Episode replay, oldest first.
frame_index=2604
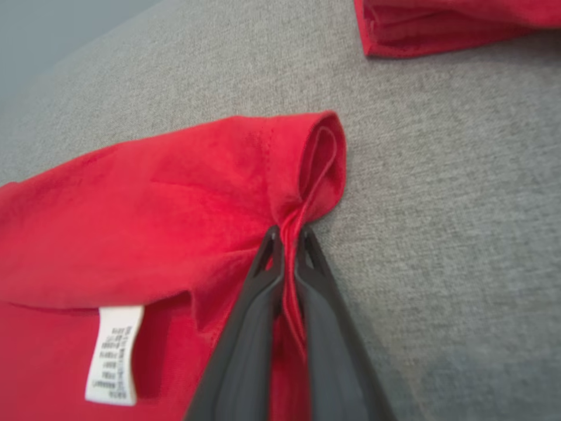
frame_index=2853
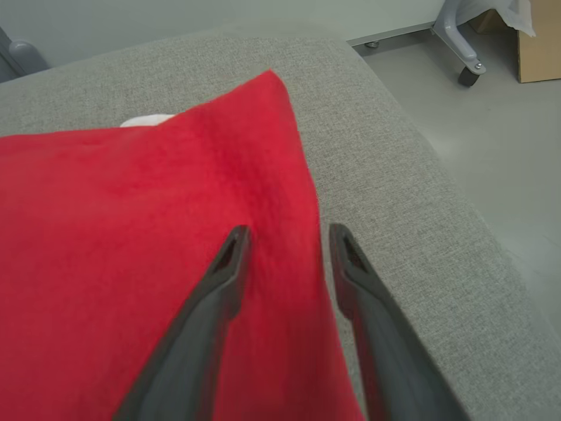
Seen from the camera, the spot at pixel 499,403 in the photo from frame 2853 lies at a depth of 14.9 cm.
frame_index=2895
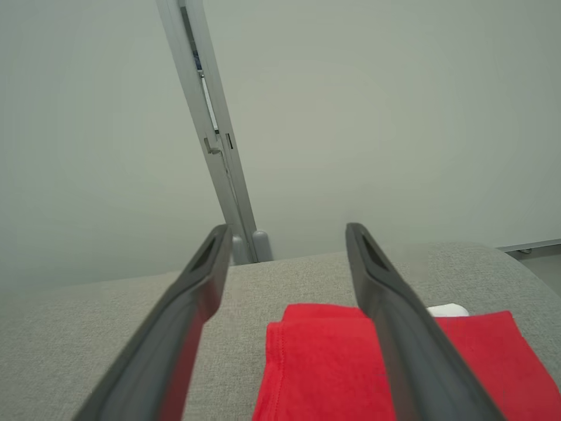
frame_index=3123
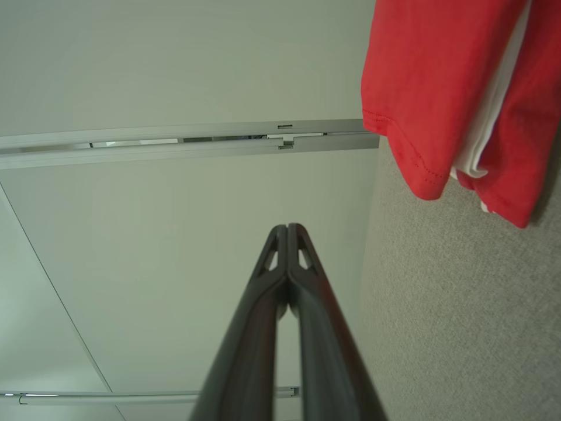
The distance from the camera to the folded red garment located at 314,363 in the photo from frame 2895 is 22.2 cm.
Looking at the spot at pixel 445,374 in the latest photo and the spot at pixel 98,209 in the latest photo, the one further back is the spot at pixel 98,209 in the latest photo.
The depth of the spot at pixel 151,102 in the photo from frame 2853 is 22.3 cm.
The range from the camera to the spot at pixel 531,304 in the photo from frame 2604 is 7.4 cm.
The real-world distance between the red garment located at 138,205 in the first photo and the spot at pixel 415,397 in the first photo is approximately 12.5 cm.
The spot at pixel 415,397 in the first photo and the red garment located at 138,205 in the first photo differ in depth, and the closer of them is the spot at pixel 415,397 in the first photo.
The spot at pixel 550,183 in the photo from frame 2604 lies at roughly 8.1 cm from the camera.
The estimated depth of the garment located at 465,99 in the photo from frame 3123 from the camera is 12.1 cm.
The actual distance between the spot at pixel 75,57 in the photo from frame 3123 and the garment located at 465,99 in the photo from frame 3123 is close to 71.3 cm.
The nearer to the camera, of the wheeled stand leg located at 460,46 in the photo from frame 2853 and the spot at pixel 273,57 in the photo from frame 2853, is the spot at pixel 273,57 in the photo from frame 2853.
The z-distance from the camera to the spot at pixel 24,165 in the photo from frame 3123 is 65.3 cm.
